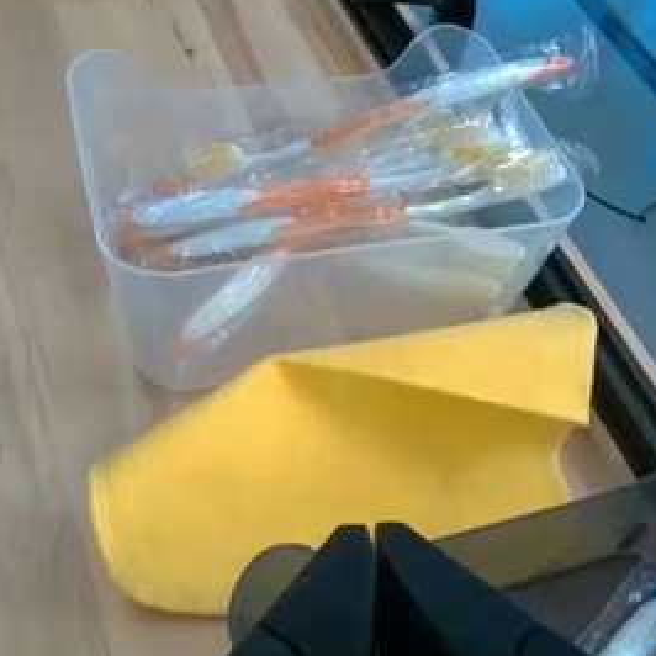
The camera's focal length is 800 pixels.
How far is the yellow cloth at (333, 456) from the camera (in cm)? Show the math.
Actual span ≈ 20.3 cm
Edge pixels: (98, 533), (590, 373)
Apparent span = √((590 − 98)² + (533 − 373)²) = 517 px
Depth = focal length × actual span / apparent span = 800 × 20.3 / 517 = 31.4 cm
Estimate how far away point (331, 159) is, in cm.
37.5
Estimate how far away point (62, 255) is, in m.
0.386
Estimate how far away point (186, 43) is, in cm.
49.3
